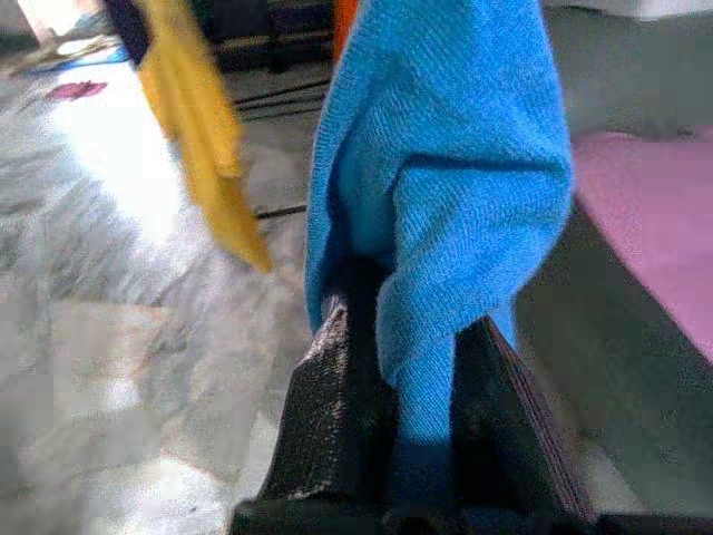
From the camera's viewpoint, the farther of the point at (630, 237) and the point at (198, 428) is the point at (198, 428).
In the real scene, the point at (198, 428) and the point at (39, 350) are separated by 46 centimetres, point to point.
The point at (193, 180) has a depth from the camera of 76 centimetres.
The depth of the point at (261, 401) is 91 centimetres.
